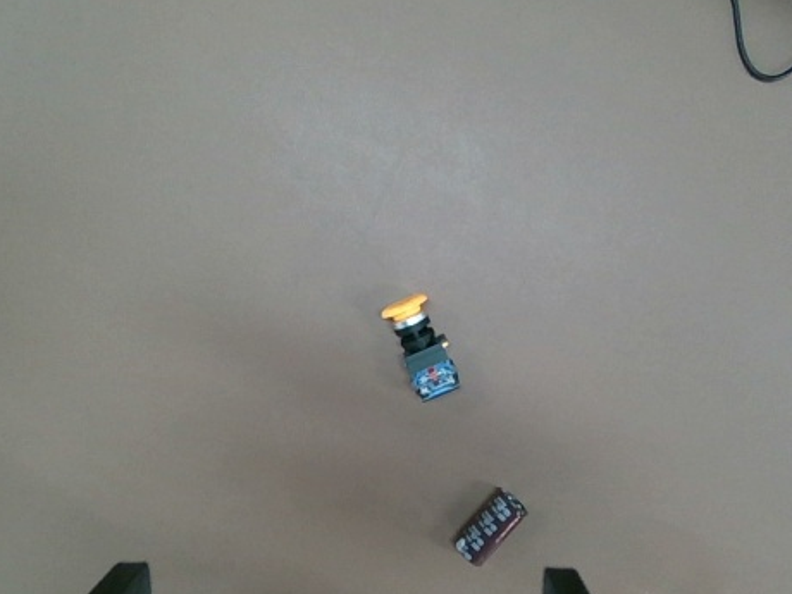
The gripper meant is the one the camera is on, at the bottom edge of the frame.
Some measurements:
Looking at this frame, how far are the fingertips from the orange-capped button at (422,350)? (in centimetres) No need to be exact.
36 centimetres.
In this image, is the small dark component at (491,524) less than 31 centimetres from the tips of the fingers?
No.
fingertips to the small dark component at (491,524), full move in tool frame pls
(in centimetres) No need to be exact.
Right by 9 centimetres, down by 13 centimetres, forward by 37 centimetres.
